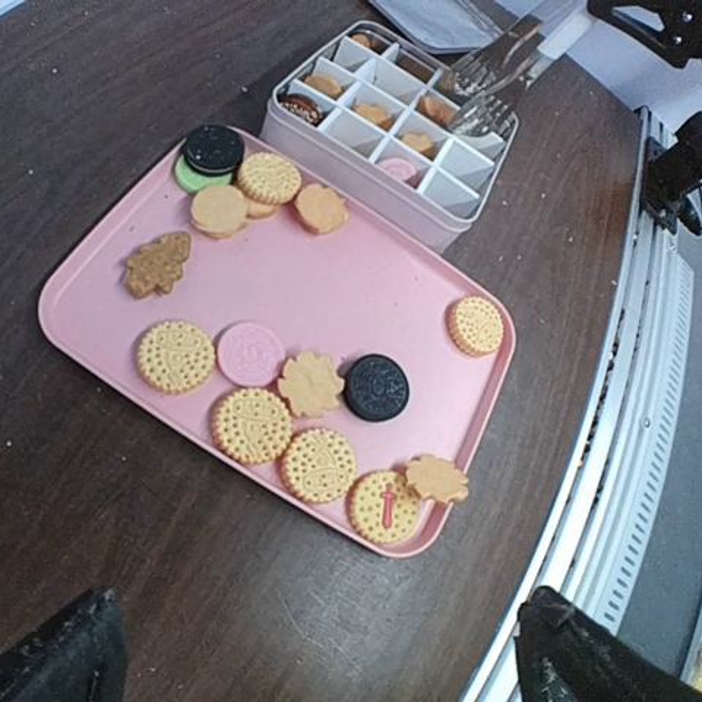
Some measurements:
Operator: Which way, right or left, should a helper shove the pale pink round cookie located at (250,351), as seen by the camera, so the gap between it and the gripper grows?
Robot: left
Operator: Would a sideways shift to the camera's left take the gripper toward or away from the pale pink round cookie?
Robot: toward
